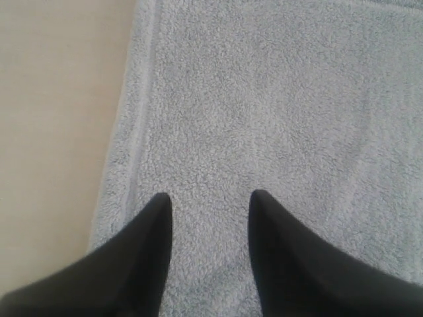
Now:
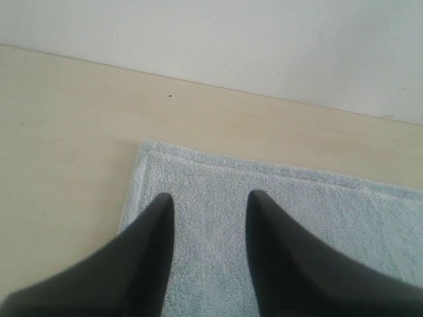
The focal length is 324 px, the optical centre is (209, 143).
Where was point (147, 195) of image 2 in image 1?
[165, 34]
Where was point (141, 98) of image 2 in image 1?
out of view
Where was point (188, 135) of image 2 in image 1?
out of view
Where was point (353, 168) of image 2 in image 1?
out of view
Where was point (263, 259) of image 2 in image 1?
on the gripper
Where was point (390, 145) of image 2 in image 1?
out of view
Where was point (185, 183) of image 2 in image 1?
[221, 17]
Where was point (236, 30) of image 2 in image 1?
out of view
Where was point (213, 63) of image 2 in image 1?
out of view
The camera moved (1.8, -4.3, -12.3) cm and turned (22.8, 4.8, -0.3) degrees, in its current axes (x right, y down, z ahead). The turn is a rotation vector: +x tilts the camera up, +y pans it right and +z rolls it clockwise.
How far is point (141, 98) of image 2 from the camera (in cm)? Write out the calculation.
In image 1: out of view, so can't triangulate
Depth ≈ 51.7 cm
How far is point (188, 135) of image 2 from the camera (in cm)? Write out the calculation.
In image 1: out of view, so can't triangulate
Depth ≈ 48.0 cm
